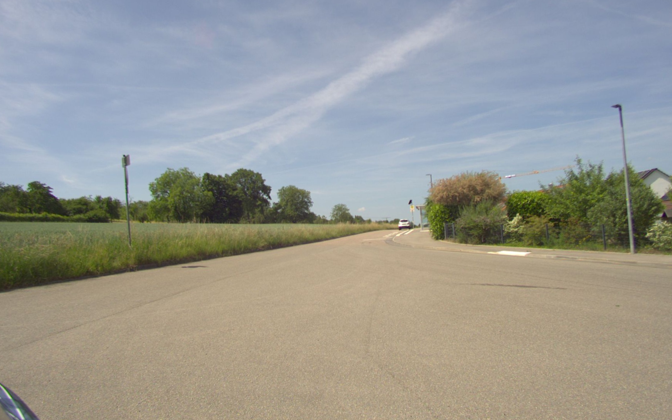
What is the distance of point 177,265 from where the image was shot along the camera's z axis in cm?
1365

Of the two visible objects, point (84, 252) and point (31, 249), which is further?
point (84, 252)

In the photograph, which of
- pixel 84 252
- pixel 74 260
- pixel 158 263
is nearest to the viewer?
pixel 74 260

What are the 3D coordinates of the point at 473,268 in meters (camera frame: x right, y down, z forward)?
(4.52, 1.88, 12.89)

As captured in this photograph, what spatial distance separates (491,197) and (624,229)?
26.4ft

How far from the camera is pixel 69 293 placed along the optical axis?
810cm

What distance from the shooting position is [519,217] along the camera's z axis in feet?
74.1

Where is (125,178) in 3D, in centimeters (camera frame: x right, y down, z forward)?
(-680, -100, 1218)

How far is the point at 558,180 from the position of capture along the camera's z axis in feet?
77.7

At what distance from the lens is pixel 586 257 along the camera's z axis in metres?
15.9

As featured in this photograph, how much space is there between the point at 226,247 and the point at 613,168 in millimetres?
21704

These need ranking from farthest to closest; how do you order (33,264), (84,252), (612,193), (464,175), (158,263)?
(464,175), (612,193), (158,263), (84,252), (33,264)

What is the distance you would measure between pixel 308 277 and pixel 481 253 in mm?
12343

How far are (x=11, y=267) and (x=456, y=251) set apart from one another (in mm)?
19031

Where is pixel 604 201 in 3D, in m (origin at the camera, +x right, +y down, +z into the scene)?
(14.03, -0.41, 20.73)

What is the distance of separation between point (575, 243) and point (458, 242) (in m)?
6.50

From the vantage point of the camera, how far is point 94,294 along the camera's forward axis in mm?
7843

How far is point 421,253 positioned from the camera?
20.5 metres

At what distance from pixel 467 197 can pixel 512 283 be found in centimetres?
1702

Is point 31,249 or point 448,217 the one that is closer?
point 31,249

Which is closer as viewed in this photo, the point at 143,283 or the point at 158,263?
the point at 143,283

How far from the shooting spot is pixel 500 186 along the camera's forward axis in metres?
25.0

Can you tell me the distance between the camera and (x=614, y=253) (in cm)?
1673
